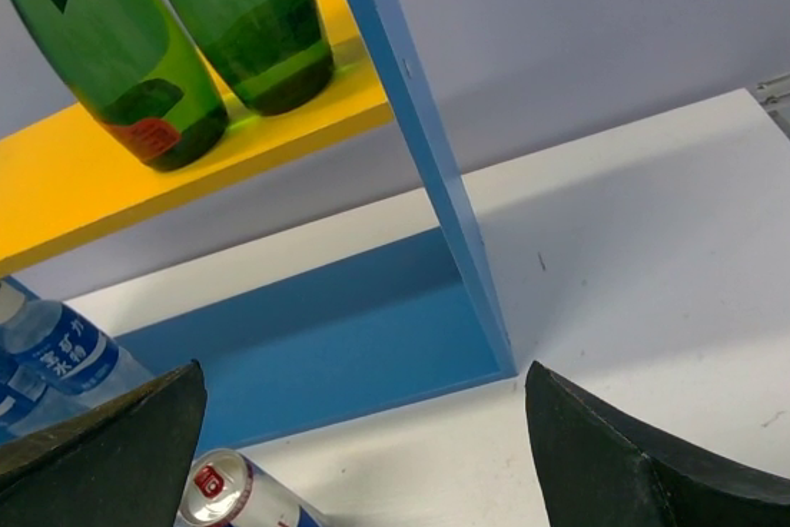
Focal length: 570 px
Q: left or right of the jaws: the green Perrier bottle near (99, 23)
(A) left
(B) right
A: A
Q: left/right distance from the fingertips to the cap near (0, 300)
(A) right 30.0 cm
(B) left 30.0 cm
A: B
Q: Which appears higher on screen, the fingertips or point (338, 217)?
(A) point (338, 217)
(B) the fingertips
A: A
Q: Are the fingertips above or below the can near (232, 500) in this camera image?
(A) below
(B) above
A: B
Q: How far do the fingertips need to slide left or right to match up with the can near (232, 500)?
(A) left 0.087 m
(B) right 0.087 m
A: A
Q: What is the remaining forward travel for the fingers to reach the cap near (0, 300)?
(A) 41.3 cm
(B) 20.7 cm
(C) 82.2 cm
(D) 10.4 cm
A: B
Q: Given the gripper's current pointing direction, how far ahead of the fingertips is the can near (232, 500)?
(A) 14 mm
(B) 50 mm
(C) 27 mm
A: B
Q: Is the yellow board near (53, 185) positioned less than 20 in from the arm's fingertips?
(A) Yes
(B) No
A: A
